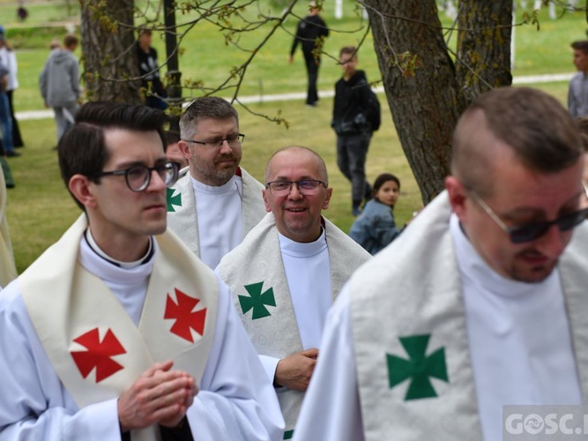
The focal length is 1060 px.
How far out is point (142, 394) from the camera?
123 inches

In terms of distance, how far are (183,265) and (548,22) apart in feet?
116

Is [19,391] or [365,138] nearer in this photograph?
[19,391]

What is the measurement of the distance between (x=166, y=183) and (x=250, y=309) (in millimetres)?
1433

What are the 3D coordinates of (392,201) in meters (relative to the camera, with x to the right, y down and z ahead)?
(0.88, -0.17, 9.50)

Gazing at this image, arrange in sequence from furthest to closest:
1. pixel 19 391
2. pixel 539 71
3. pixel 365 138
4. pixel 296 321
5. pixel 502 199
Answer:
pixel 539 71 > pixel 365 138 > pixel 296 321 > pixel 19 391 > pixel 502 199

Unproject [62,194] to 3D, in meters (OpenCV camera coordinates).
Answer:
(-3.35, -0.38, 15.34)

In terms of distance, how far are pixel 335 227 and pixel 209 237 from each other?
1.34 meters

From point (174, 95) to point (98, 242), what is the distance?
4768 millimetres

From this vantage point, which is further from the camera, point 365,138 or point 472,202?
point 365,138

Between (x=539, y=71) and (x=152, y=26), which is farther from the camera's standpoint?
(x=539, y=71)

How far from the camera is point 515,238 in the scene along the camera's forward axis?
7.88 feet

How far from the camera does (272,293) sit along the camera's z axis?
4.66 m

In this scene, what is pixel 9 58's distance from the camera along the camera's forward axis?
19.4m

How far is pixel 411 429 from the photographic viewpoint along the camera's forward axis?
2.62 meters

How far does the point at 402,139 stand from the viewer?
6355 millimetres

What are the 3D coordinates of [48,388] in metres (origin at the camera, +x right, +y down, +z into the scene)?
(-0.75, 0.51, 3.25)

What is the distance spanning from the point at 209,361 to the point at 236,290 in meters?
1.19

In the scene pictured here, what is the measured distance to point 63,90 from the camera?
17197mm

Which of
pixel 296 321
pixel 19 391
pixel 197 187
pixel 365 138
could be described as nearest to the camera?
pixel 19 391

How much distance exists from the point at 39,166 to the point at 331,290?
13.7 m

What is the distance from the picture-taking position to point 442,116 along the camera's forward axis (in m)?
6.24

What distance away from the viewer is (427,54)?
622 cm
